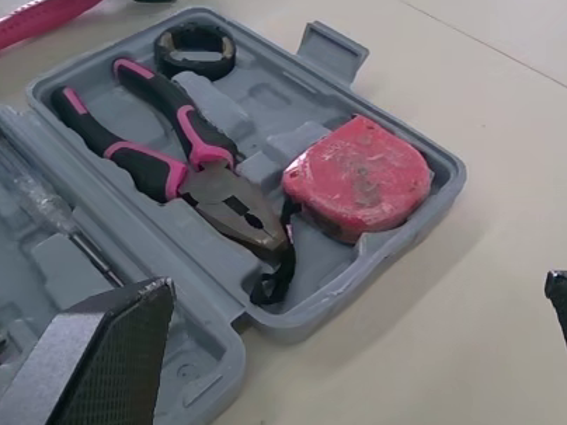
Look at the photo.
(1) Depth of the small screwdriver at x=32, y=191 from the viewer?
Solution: 25.0 centimetres
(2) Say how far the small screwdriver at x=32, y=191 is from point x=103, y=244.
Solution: 4.8 centimetres
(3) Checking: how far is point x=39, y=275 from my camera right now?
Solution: 22.7 centimetres
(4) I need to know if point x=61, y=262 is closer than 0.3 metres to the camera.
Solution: Yes
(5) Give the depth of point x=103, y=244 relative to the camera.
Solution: 23.0 centimetres
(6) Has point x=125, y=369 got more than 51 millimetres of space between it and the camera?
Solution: Yes
